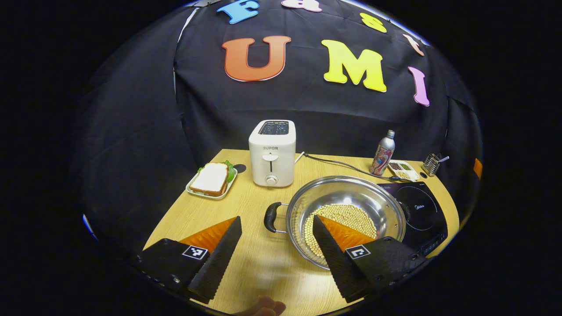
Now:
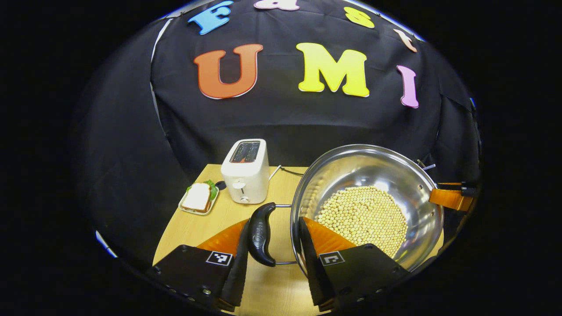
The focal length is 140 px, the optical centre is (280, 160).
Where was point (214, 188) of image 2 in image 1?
[233, 170]
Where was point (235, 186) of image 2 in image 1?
[266, 158]
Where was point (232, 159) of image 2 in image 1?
[261, 132]
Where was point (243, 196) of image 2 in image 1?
[271, 175]
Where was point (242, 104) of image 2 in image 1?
[267, 88]
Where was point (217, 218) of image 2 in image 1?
[233, 204]
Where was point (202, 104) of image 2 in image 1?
[225, 85]
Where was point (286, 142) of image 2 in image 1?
[309, 130]
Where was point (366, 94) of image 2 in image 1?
[384, 89]
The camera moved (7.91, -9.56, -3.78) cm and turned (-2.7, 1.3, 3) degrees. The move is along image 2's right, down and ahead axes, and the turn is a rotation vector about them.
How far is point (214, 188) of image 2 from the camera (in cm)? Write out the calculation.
In image 1: (233, 170)
Lens distortion: too large to triangulate
Estimated depth ≈ 45.3 cm
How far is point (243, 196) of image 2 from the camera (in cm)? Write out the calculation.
In image 1: (271, 175)
Lens distortion: too large to triangulate
Estimated depth ≈ 40.1 cm
